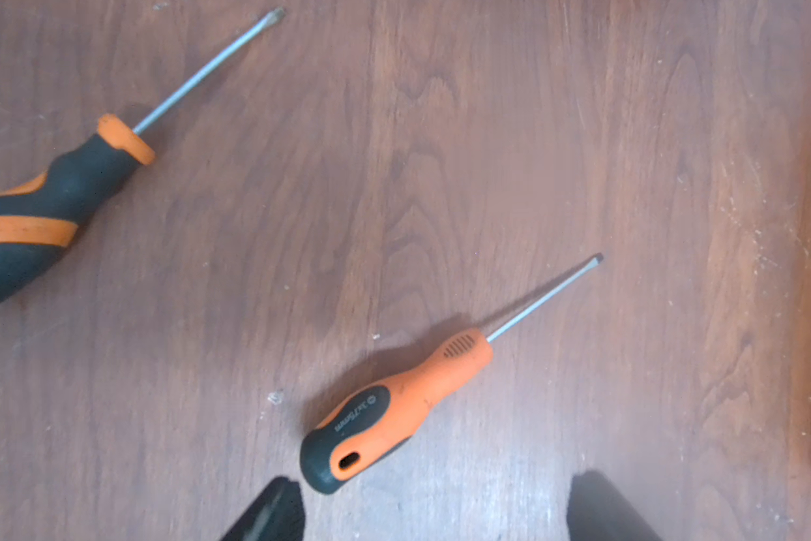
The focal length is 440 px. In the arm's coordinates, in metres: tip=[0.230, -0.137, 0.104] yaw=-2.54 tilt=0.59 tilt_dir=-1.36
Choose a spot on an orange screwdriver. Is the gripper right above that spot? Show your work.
Orange screwdriver: pixel (373, 421)
Going straight down, the gripper lands at: (391, 397)
Offset right in the image: about -0.006 m
Offset up in the image: about -0.008 m
Image right, in the arm's axes = (cos(yaw), sin(yaw)) = (cos(-2.54), sin(-2.54)) = (-0.824, -0.566)
Image up, in the arm's axes = (-sin(yaw), cos(yaw)) = (0.566, -0.824)
Move = offset right * image right + offset up * image up = -0.006 * (-0.824, -0.566) + (-0.008) * (0.566, -0.824) = (0.000, 0.010) m
New position = tip + move = (0.230, -0.137) + (0.000, 0.010) = (0.230, -0.127) m
Length of the move = sqrt(0.000^2 + 0.010^2) = 0.010 m
Lined up (within 0.02 m)? 0.010 < 0.02, so yes
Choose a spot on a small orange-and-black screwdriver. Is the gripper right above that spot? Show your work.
Small orange-and-black screwdriver: pixel (13, 234)
Going straight down, the gripper lands at: (391, 397)
Offset right in the image: about -0.121 m
Offset up in the image: about 0.055 m
Image right, in the arm's axes = (cos(yaw), sin(yaw)) = (cos(-2.54), sin(-2.54)) = (-0.824, -0.566)
Image up, in the arm's axes = (-sin(yaw), cos(yaw)) = (0.566, -0.824)
Move = offset right * image right + offset up * image up = -0.121 * (-0.824, -0.566) + 0.055 * (0.566, -0.824) = (0.131, 0.023) m
New position = tip + move = (0.230, -0.137) + (0.131, 0.023) = (0.361, -0.114) m
Length of the move = sqrt(0.131^2 + 0.023^2) = 0.133 m
Lined up (within 0.02 m)? 0.133 >= 0.02, so no
